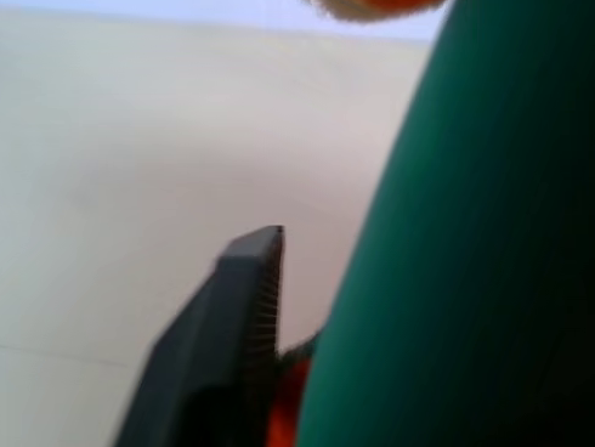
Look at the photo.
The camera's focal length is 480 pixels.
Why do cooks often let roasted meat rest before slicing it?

Resting helps the meat keep more of its juices when it is cut.

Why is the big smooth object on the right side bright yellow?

It's green, not yellow.

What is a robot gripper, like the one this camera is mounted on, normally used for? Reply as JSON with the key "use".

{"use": "grasping and holding objects"}

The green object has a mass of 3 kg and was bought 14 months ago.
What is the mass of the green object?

The green object has a mass of 3 kg.

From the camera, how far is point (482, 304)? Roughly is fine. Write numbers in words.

six centimetres

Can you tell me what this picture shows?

It is a blurry close-up of a large smooth green object on the right and a dark ridged piece at the bottom, against a pale surface, with bits of orange or red at the top and bottom.

